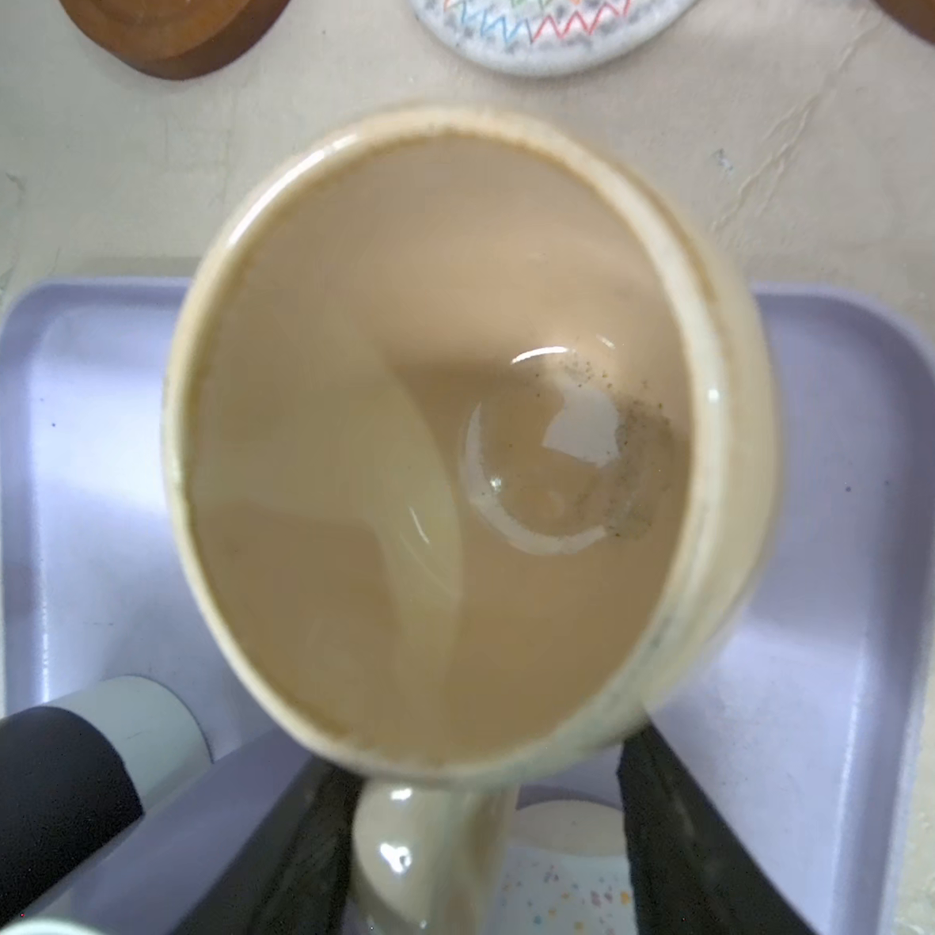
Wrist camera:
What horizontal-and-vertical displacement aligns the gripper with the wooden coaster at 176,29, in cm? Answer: 10.7 centimeters to the left, 12.7 centimeters up
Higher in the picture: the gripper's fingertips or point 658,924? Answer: the gripper's fingertips
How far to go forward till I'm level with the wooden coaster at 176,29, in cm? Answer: ~15.4 centimeters
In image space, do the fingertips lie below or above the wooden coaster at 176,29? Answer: below
